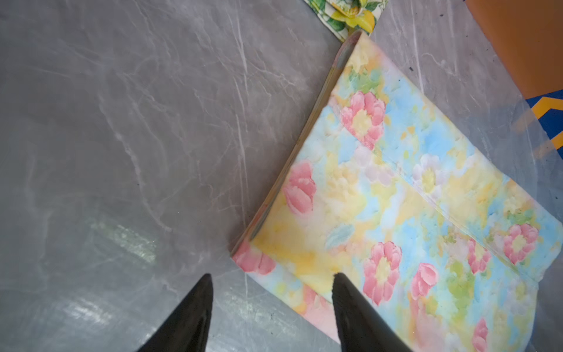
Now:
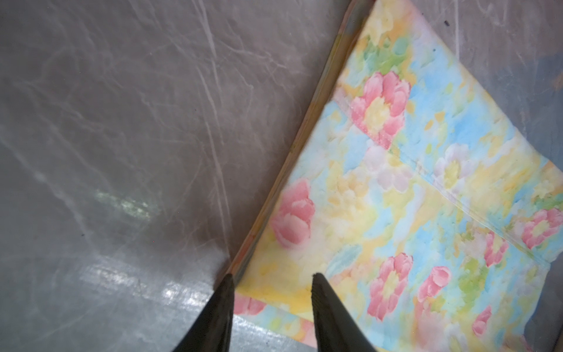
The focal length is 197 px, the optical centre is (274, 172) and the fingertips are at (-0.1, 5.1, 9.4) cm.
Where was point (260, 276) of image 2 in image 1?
[273, 232]
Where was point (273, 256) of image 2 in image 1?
[284, 217]
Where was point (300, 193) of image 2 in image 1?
[305, 172]
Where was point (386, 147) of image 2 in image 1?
[371, 148]
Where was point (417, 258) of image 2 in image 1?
[405, 252]
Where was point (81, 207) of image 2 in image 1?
[141, 163]
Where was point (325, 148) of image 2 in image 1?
[323, 140]
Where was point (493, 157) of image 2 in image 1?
[461, 169]
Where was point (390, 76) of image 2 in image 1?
[369, 95]
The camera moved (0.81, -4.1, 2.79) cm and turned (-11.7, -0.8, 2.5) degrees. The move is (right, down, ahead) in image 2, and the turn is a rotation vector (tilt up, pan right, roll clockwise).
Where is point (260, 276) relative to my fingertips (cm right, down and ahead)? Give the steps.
Match in image 1: (273, 232)
Lens distortion: small
Without the rotation = (273, 232) rotated by (11.7, 0.8, -2.5) degrees = (277, 190)
Disparity in y = 190 - 276 = -86 px
Pixels from centre = 190 - 172 = 18 px
Depth = (focal length * move down - pixels from centre * move ahead) / disparity = (197 * (-4.1) - 18 * 2.79) / (-86) = (-807.7 - 50.22) / (-86) = -857.92 / (-86) = 10.0 cm
Right of the camera ~ -0.7 cm
Down from the camera ~ 4.9 cm
Offset = (right, down, depth) - fingertips = (-0.7, 4.9, 10.0) - (-0.1, 5.1, 9.4) = (-0.6, -0.2, 0.6) cm
Between the fingers? maybe
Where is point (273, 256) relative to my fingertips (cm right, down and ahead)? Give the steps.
Match in image 1: (284, 217)
Lens distortion: small
Without the rotation = (284, 217) rotated by (11.7, 0.8, -2.5) degrees = (288, 176)
Disparity in y = 176 - 256 = -80 px
Pixels from centre = 176 - 172 = 4 px
Depth = (focal length * move down - pixels from centre * move ahead) / disparity = (197 * (-4.1) - 4 * 2.79) / (-80) = (-807.7 - 11.16) / (-80) = -818.86 / (-80) = 10.2 cm
Right of the camera ~ -0.1 cm
Down from the camera ~ 4.1 cm
Offset = (right, down, depth) - fingertips = (-0.1, 4.1, 10.2) - (-0.1, 5.1, 9.4) = (0.0, -1.0, 0.8) cm
Between the fingers? maybe
